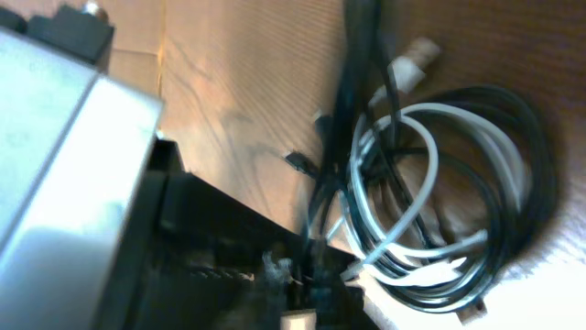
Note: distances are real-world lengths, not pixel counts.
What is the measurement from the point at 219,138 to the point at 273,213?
17.8 cm

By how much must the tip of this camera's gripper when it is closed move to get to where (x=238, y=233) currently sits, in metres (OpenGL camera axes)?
(-0.018, 0.011, -0.007)

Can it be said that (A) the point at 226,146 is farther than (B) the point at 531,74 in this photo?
Yes

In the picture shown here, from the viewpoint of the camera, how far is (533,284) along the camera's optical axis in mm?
117

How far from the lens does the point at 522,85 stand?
0.118 meters

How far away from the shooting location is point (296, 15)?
253mm

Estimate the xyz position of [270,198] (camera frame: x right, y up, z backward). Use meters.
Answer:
(-0.020, -0.035, -0.301)

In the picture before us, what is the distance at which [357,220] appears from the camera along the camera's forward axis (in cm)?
16.3

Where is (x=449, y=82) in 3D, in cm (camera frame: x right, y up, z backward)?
(7.7, 3.9, -14.3)

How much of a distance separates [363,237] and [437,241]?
3.7cm

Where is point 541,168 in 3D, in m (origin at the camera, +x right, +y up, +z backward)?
(0.097, -0.002, -0.113)

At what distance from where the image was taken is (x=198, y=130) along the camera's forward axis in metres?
0.521

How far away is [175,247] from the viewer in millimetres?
101

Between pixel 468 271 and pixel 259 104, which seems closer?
pixel 468 271

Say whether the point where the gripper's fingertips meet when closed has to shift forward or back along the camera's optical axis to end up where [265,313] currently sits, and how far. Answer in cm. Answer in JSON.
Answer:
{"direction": "back", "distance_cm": 2.8}

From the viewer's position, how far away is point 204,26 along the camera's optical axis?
476 millimetres

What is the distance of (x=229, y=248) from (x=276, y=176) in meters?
0.189

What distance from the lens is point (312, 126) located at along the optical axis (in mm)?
238

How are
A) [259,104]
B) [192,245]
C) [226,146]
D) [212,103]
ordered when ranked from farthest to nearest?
1. [212,103]
2. [226,146]
3. [259,104]
4. [192,245]

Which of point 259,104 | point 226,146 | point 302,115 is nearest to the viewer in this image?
point 302,115

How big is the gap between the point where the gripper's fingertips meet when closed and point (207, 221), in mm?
32

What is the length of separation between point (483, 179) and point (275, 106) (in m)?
0.197

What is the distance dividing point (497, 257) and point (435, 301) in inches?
1.35

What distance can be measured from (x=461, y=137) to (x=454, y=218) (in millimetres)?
39

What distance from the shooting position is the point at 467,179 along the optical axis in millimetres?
137

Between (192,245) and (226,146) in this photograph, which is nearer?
(192,245)

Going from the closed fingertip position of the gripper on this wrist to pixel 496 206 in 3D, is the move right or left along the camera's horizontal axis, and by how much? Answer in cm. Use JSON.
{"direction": "right", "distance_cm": 8.6}
